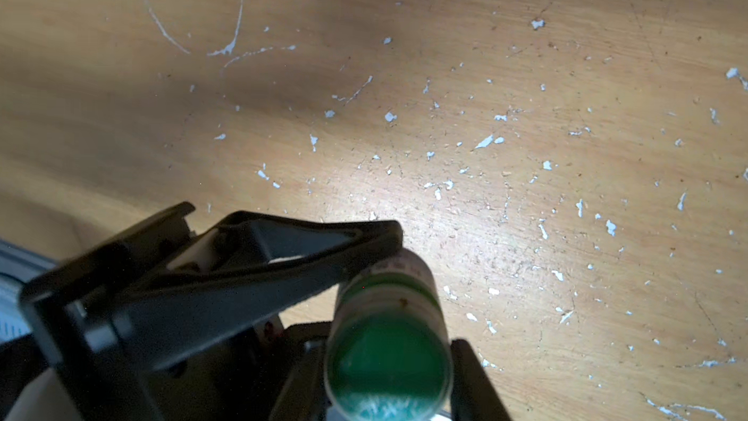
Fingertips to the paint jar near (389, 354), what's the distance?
About 0.015 m from the paint jar near (389, 354).

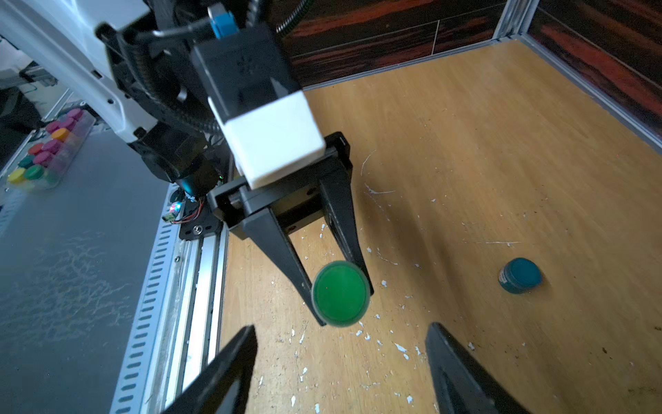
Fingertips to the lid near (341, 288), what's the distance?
About 0.032 m from the lid near (341, 288).

